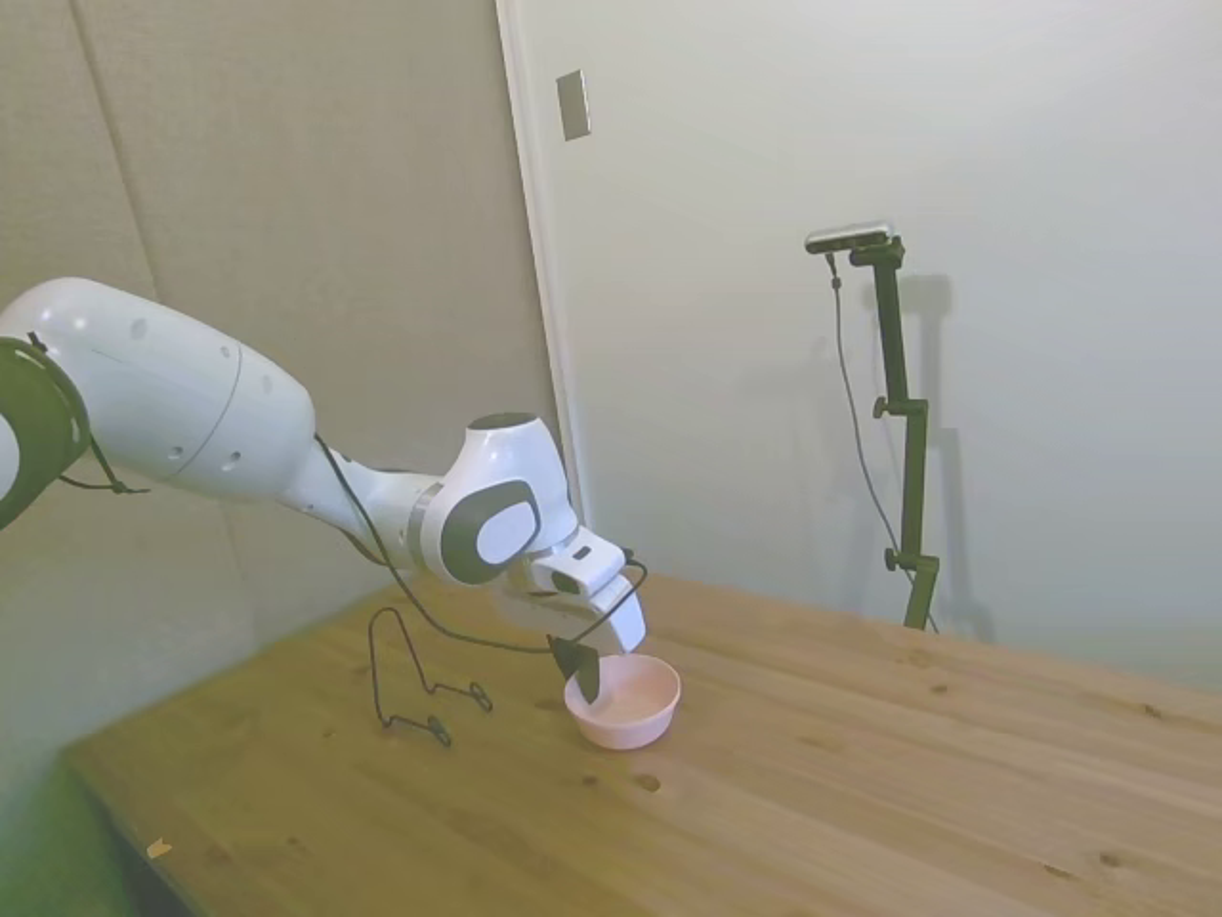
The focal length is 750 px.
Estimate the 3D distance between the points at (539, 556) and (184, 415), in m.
0.360
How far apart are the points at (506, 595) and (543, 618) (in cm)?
5.5
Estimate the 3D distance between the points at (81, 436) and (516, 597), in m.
0.492
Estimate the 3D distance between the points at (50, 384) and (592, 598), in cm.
46.9
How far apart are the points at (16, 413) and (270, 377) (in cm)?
16.3
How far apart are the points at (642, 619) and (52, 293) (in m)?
0.546
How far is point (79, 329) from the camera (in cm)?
42.4
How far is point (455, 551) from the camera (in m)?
0.646
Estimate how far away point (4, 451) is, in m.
0.354
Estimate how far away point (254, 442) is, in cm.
49.7
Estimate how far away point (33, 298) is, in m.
0.429
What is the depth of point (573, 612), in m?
0.775
